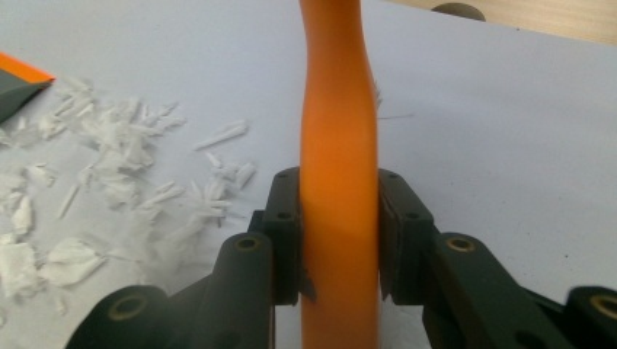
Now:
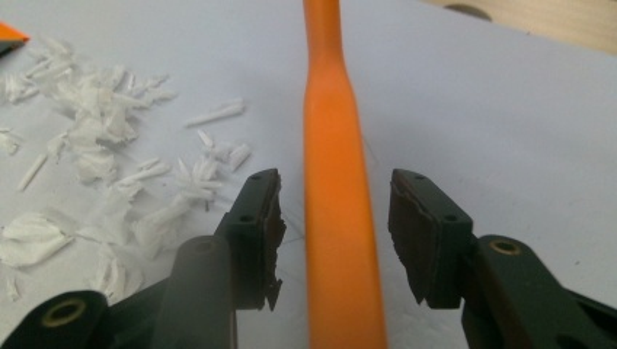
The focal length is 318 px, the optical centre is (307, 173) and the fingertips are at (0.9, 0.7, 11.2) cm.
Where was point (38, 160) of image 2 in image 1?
[71, 190]
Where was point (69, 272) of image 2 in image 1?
[105, 288]
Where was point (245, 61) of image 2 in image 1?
[246, 83]
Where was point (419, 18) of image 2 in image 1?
[410, 22]
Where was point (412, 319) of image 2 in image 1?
[409, 316]
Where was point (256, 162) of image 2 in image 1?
[261, 178]
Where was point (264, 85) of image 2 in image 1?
[264, 104]
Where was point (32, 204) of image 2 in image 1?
[70, 230]
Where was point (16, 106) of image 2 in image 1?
[49, 142]
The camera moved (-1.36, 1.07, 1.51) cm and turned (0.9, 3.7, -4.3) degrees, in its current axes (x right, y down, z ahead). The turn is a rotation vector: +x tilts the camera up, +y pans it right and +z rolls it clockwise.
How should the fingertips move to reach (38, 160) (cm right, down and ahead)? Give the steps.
Match in image 1: (71, 190)
Lens distortion: small
Corrected for the turn = (71, 190) rotated by (-0.9, -3.7, 4.3) degrees = (37, 177)
Shift in y = 177 − 160 = 17 px
Pixels from centre = 177 − 173 = 4 px
Depth = (focal length × move down − pixels from centre × move ahead) ÷ shift = (318 × 1.07 − 4 × 1.51) ÷ 17 = (340.26 − 6.04) ÷ 17 = 334.22 ÷ 17 = 19.7 cm
Right of the camera ≈ -16.9 cm
Down from the camera ≈ -0.8 cm
From the fingertips = (right, down, depth) − fingertips = (-16.9, -0.8, 19.7) − (0.9, 0.7, 11.2) = (-17.8, -1.5, 8.5) cm
Would closing now pinch that exact spot? no
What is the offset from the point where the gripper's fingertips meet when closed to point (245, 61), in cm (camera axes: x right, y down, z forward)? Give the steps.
Match in image 1: (246, 83)
Lens distortion: small
Corrected for the turn = (246, 83) rotated by (-0.9, -3.7, 4.3) degrees = (232, 82)
Shift in y = 82 − 61 = 21 px
Pixels from centre = 82 − 173 = -91 px
Depth = (focal length × move down − pixels from centre × move ahead) ÷ shift = (318 × 1.07 − (-91) × 1.51) ÷ 21 = (340.26 − (-137.41)) ÷ 21 = 477.67 ÷ 21 = 22.7 cm
Right of the camera = (x − centre x) × depth ÷ focal length = (245 − 307) × 22.7 ÷ 318 = -4.4 cm
Down from the camera = (y − centre y) × depth ÷ focal length = (61 − 173) × 22.7 ÷ 318 = -8.0 cm
From the fingertips = (right, down, depth) − fingertips = (-4.4, -8.0, 22.7) − (0.9, 0.7, 11.2) = (-5.3, -8.7, 11.5) cm
Would closing now pinch that exact spot? no
